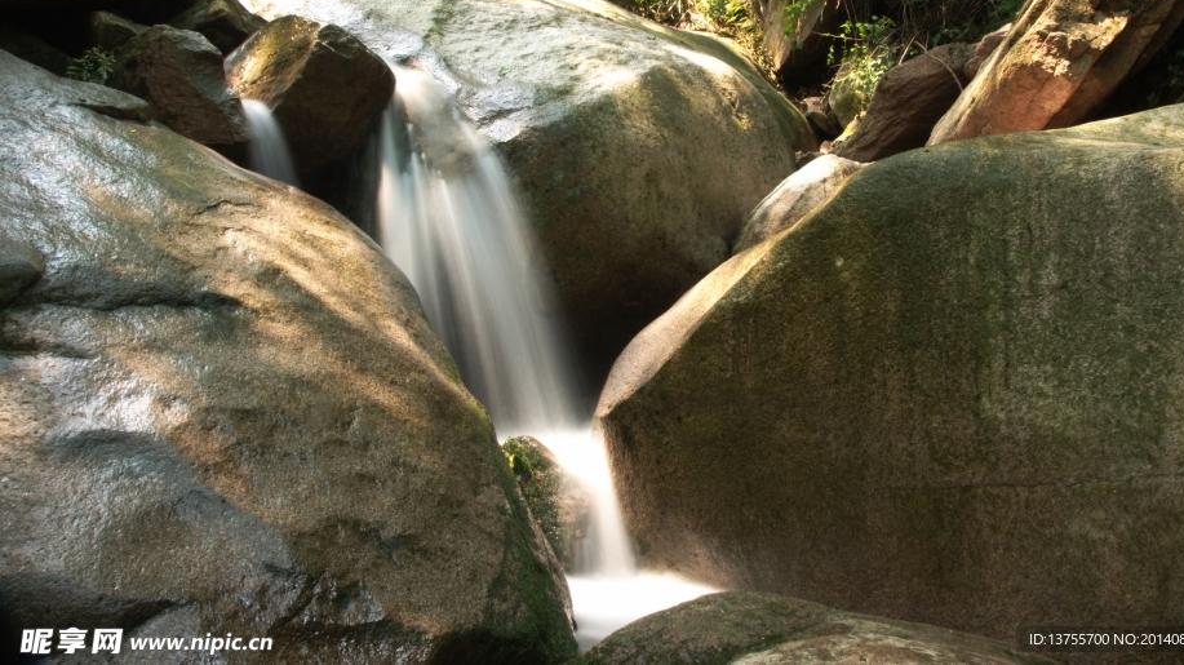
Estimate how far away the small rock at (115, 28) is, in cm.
485.5
